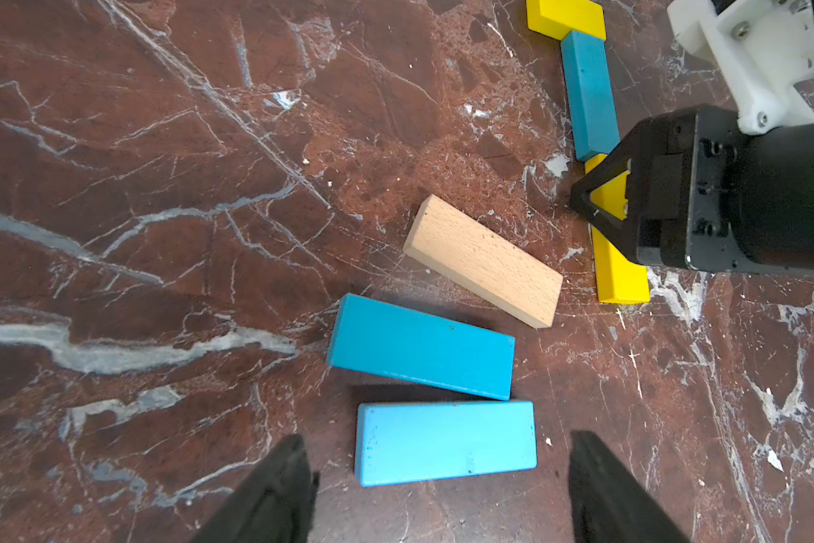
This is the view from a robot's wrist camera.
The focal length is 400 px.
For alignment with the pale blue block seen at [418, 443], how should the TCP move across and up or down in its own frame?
Left: 0.8 cm and down: 7.2 cm.
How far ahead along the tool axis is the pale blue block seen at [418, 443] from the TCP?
Approx. 5.6 cm.
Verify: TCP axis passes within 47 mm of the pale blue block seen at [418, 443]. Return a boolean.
False
